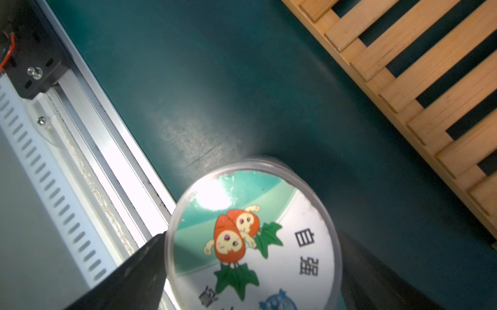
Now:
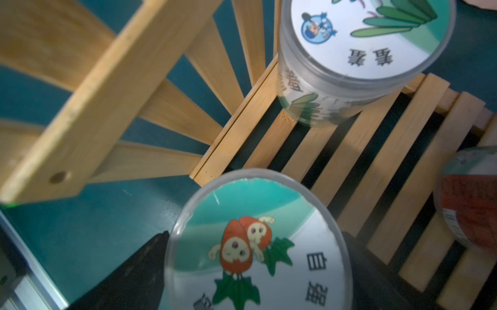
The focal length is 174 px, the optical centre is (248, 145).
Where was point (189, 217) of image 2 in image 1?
moved
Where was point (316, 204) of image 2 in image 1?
moved
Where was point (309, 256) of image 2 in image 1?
moved
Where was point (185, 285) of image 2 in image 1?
moved
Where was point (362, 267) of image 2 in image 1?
on the gripper
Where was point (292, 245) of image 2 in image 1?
moved
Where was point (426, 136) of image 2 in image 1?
out of view
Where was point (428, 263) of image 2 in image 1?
out of view
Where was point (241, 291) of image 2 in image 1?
moved
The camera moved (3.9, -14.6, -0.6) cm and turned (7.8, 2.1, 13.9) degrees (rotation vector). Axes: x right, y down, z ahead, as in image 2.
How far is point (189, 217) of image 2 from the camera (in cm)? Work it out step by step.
In image 1: it moved, so can't triangulate
Depth ≈ 7.6 cm
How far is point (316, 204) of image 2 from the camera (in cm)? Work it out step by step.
In image 1: it moved, so can't triangulate
Depth ≈ 7.6 cm
